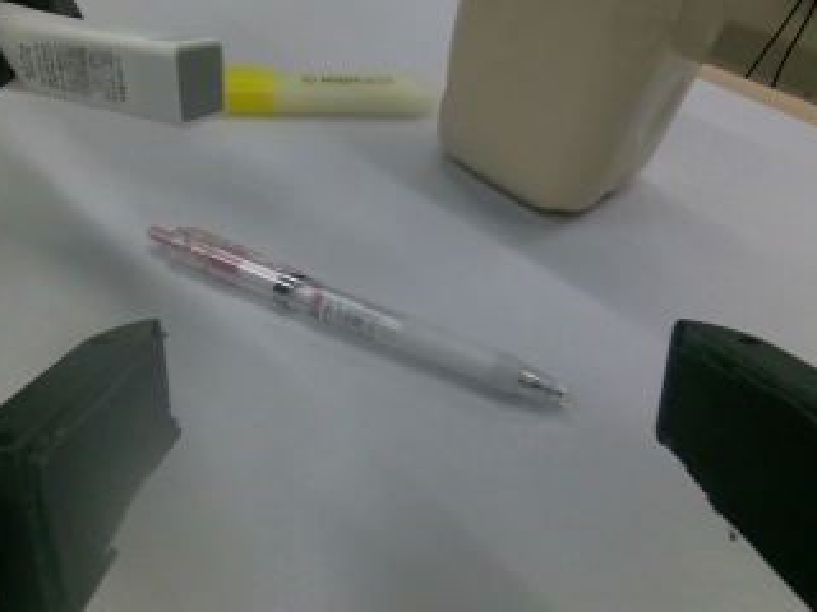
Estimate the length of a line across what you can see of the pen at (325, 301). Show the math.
Physical span ≈ 14.5 cm
Opposite edges: (149, 229), (558, 397)
Span in pixels = √((558 - 149)² + (397 - 229)²) = 442 px
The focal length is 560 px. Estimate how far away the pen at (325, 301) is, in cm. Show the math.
Depth = focal length × physical span / span in pixels = 560 × 14.5 / 442 = 18.4 cm
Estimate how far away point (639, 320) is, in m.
0.20
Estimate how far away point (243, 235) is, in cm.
20.7
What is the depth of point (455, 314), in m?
0.19
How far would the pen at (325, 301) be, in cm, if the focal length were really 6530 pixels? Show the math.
Depth = focal length × physical span / span in pixels = 6530 × 14.5 / 442 = 214.2 cm
